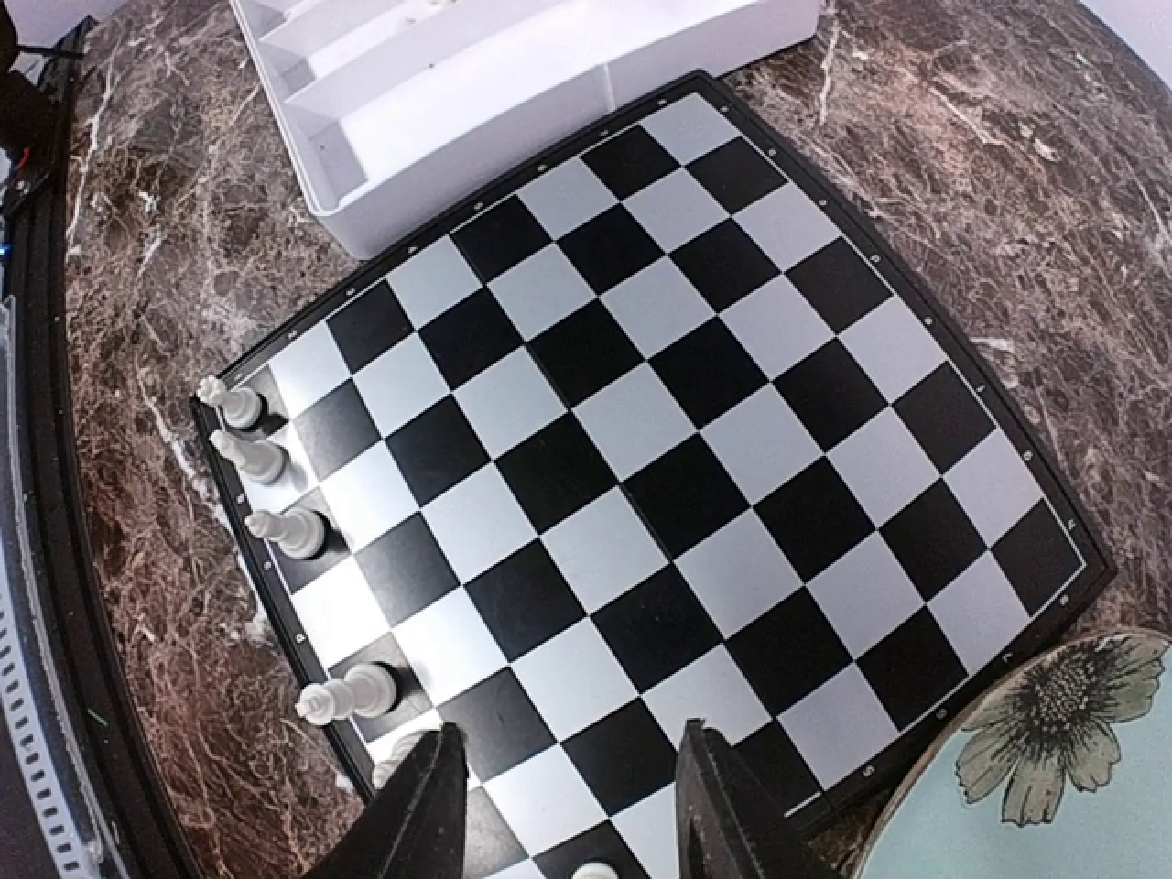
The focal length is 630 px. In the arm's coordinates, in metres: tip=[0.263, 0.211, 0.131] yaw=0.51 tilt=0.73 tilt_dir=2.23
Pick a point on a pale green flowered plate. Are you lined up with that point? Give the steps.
Pale green flowered plate: pixel (1048, 779)
Where the gripper would land if it went straight down: (615, 687)
Offset right in the image: about 0.165 m
Offset up in the image: about -0.053 m
Image right, in the arm's axes = (cos(yaw), sin(yaw)) = (cos(0.51), sin(0.51)) = (0.873, 0.488)
Image up, in the arm's axes = (-sin(yaw), cos(yaw)) = (-0.488, 0.873)
Move = offset right * image right + offset up * image up = 0.165 * (0.873, 0.488) + (-0.053) * (-0.488, 0.873) = (0.170, 0.034) m
Goal = tip + move = (0.263, 0.211) + (0.170, 0.034) = (0.433, 0.245) m
Length of the move = sqrt(0.170^2 + 0.034^2) = 0.173 m
Lined up (within 0.02 m)? 0.173 >= 0.02, so no
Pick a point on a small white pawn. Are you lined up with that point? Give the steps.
Small white pawn: pixel (242, 407)
Where the gripper would land if it went straight down: (615, 687)
Offset right in the image: about -0.149 m
Offset up in the image: about 0.102 m
Image right, in the arm's axes = (cos(yaw), sin(yaw)) = (cos(0.51), sin(0.51)) = (0.873, 0.488)
Image up, in the arm's axes = (-sin(yaw), cos(yaw)) = (-0.488, 0.873)
Move = offset right * image right + offset up * image up = -0.149 * (0.873, 0.488) + 0.102 * (-0.488, 0.873) = (-0.180, 0.016) m
Goal = tip + move = (0.263, 0.211) + (-0.180, 0.016) = (0.083, 0.227) m
Length of the move = sqrt((-0.180)^2 + 0.016^2) = 0.181 m
Lined up (within 0.02 m)? 0.181 >= 0.02, so no
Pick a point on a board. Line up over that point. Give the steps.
Board: pixel (652, 456)
Where the gripper would land if it went straight down: (615, 687)
Offset right in the image: about 0.014 m
Offset up in the image: about 0.077 m
Image right, in the arm's axes = (cos(yaw), sin(yaw)) = (cos(0.51), sin(0.51)) = (0.873, 0.488)
Image up, in the arm's axes = (-sin(yaw), cos(yaw)) = (-0.488, 0.873)
Move = offset right * image right + offset up * image up = 0.014 * (0.873, 0.488) + 0.077 * (-0.488, 0.873) = (-0.025, 0.074) m
Goal = tip + move = (0.263, 0.211) + (-0.025, 0.074) = (0.238, 0.285) m
Length of the move = sqrt((-0.025)^2 + 0.074^2) = 0.078 m
Lined up to begin with (within 0.02 m)? 0.078 >= 0.02, so no
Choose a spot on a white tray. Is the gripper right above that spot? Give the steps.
White tray: pixel (409, 101)
Where the gripper would land if it went straight down: (615, 687)
Offset right in the image: about -0.101 m
Offset up in the image: about 0.276 m
Image right, in the arm's axes = (cos(yaw), sin(yaw)) = (cos(0.51), sin(0.51)) = (0.873, 0.488)
Image up, in the arm's axes = (-sin(yaw), cos(yaw)) = (-0.488, 0.873)
Move = offset right * image right + offset up * image up = -0.101 * (0.873, 0.488) + 0.276 * (-0.488, 0.873) = (-0.223, 0.192) m
Goal = tip + move = (0.263, 0.211) + (-0.223, 0.192) = (0.040, 0.403) m
Length of the move = sqrt((-0.223)^2 + 0.192^2) = 0.294 m
Lined up (within 0.02 m)? 0.294 >= 0.02, so no
